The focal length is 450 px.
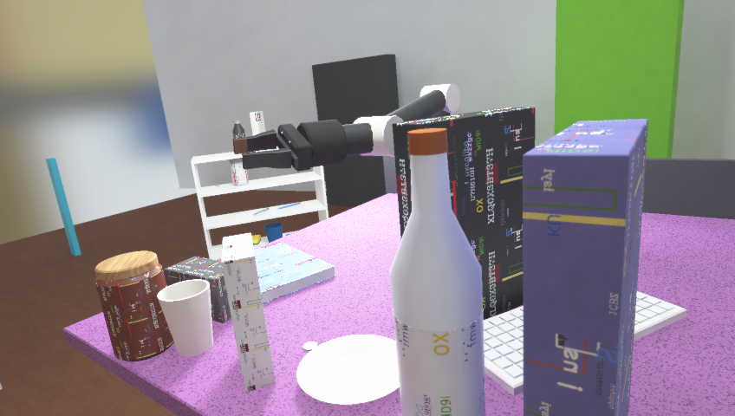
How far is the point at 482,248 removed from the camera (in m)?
0.62

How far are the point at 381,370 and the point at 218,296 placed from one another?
0.975 feet

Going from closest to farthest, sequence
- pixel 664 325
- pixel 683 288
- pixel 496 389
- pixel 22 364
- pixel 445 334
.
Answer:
pixel 445 334 → pixel 496 389 → pixel 664 325 → pixel 683 288 → pixel 22 364

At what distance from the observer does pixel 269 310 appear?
2.430 feet

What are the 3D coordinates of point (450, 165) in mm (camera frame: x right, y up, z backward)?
(103, 54, -562)

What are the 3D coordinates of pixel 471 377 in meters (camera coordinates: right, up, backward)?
(0.085, -0.138, -0.367)

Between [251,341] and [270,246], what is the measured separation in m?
0.48

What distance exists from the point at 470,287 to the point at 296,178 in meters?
1.92

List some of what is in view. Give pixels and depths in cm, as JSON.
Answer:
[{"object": "box", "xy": [582, 267], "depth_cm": 27.1}, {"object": "jar", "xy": [133, 305], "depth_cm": 60.4}, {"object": "cup", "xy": [188, 315], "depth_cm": 60.6}, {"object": "bottle", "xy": [437, 295], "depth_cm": 34.2}]

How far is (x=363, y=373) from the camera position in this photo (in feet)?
1.79

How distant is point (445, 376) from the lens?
0.36m

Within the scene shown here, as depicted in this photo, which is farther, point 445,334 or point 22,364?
point 22,364

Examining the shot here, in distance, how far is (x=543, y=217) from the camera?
10.84 inches

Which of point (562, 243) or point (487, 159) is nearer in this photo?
point (562, 243)

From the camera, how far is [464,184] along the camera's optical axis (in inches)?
22.82

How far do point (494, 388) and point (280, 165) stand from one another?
38.7 centimetres

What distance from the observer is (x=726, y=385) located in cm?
47.7

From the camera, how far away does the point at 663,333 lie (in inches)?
22.77
